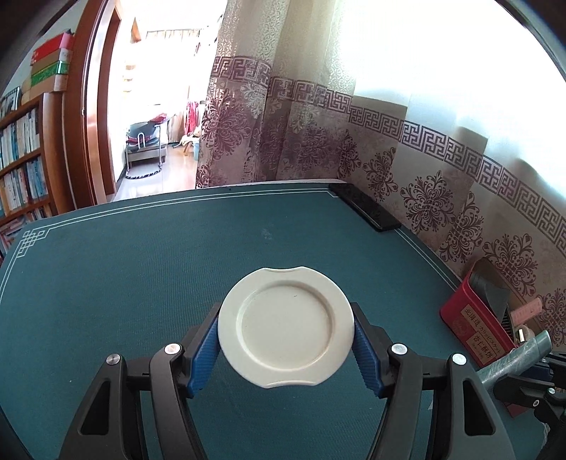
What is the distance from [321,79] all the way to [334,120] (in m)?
0.110

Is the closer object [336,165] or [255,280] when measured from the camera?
[255,280]

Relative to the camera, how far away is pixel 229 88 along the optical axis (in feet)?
0.956

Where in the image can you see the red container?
[471, 326]

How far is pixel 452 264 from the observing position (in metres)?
0.327

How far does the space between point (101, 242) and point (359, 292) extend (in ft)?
1.146

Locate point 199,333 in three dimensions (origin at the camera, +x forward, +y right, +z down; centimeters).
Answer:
(8.7, -3.9, 3.8)

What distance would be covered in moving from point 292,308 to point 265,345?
24 mm

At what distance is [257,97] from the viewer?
1.063 feet

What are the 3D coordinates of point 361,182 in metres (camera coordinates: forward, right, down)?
(0.507, 0.188, -0.166)

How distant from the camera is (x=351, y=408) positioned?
141 millimetres

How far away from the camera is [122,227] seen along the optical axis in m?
0.249

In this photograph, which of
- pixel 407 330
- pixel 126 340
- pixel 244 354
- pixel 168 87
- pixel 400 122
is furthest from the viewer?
pixel 168 87

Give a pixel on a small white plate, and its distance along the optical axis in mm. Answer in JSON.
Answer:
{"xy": [286, 327], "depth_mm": 101}

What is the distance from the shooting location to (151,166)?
249.2cm

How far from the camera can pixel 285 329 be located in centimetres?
10.0

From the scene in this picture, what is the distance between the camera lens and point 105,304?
16.2 cm

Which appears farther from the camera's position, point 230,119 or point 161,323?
point 230,119

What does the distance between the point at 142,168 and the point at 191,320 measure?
3170mm

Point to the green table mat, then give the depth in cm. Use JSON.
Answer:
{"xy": [142, 283], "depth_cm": 19.5}
